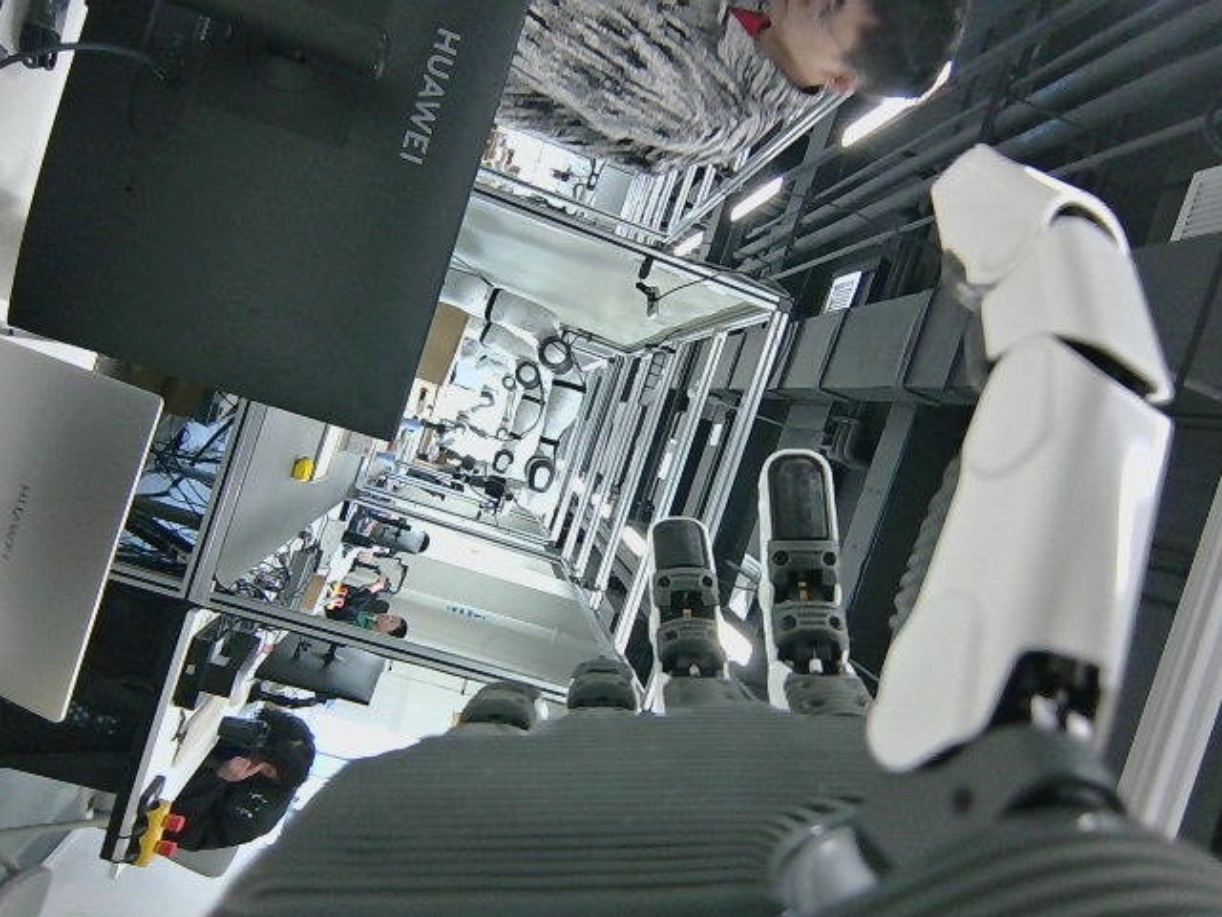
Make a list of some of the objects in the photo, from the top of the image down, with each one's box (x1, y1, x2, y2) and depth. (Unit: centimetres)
1. black monitor: [10, 0, 527, 437], 68.3 cm
2. silver Huawei laptop: [0, 338, 160, 720], 79.8 cm

